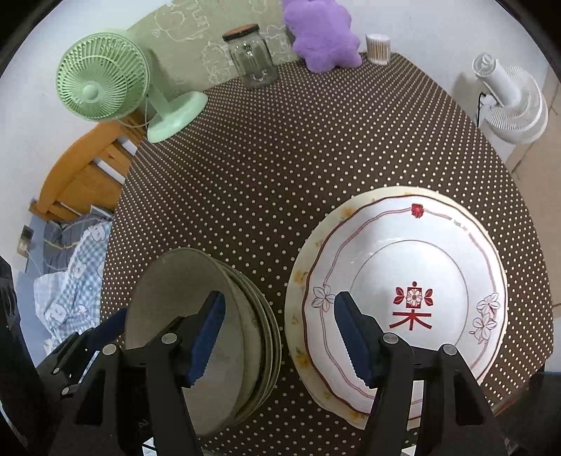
**Question:** i need the depth for the point at x=367, y=143
Tell me briefly.
**Answer:** Close to 0.238 m.

**Question:** At what distance from the camera does the larger cream plate at x=298, y=281 appear? Answer in a sentence.
**Answer:** I'd estimate 0.157 m.

**Question:** Estimate the distance from the camera to the point at x=414, y=253. Answer in a sentence.
**Answer:** It's roughly 0.153 m from the lens.

**Question:** From this vantage point, how far off is the point at x=236, y=203? Answer in a sentence.
**Answer:** The camera is 0.252 m from the point at x=236, y=203.

**Question:** Find the depth of the point at x=306, y=425. Tell me briefly.
**Answer:** Approximately 0.146 m.

**Question:** In this photo, does the point at x=156, y=78 lie less than 0.26 m from the point the shot was taken from?
**Answer:** No.

**Question:** If I'm looking through this camera, how far away is the point at x=295, y=182? Tell me briefly.
**Answer:** Approximately 0.242 m.

